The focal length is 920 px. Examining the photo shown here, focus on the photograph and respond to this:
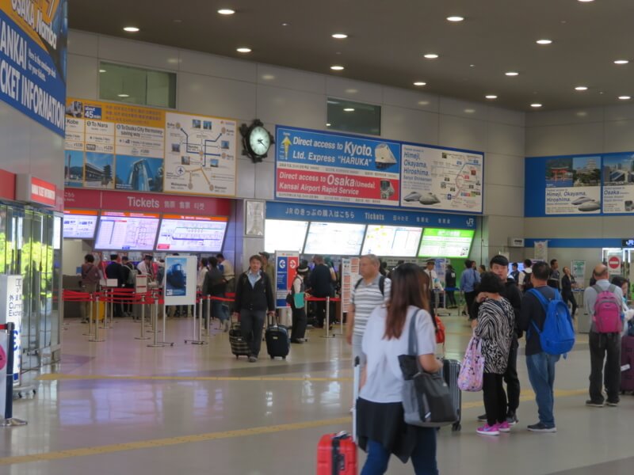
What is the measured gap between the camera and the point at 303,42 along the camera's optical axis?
2038cm

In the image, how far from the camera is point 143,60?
68.4ft

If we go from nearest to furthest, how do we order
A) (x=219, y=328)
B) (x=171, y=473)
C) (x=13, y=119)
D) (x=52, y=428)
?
(x=171, y=473) → (x=52, y=428) → (x=13, y=119) → (x=219, y=328)

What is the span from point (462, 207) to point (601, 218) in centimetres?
449

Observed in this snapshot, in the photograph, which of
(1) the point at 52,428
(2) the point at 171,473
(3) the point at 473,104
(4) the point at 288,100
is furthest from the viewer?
(3) the point at 473,104

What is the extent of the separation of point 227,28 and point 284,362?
8364 millimetres

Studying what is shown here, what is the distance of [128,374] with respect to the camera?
11875 millimetres

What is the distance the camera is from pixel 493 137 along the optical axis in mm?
28656

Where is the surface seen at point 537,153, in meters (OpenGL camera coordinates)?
(7.03, 2.69, -29.44)

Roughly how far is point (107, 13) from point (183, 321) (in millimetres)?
7351

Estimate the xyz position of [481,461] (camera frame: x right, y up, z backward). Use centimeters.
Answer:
(124, -169, -698)

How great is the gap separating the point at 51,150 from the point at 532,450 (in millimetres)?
8319

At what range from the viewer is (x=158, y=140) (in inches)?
832

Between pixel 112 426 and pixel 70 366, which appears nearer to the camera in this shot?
pixel 112 426

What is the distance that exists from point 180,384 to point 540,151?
821 inches

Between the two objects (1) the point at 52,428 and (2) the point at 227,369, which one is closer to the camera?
(1) the point at 52,428

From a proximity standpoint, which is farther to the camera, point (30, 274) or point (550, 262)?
point (550, 262)

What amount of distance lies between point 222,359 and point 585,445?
288 inches

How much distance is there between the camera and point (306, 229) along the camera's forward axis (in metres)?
24.4

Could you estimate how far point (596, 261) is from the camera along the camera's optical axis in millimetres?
28406

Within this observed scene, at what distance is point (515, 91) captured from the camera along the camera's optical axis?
25969 mm

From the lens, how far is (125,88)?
20.7 metres

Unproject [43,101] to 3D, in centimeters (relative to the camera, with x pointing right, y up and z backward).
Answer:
(-368, 183, -1245)
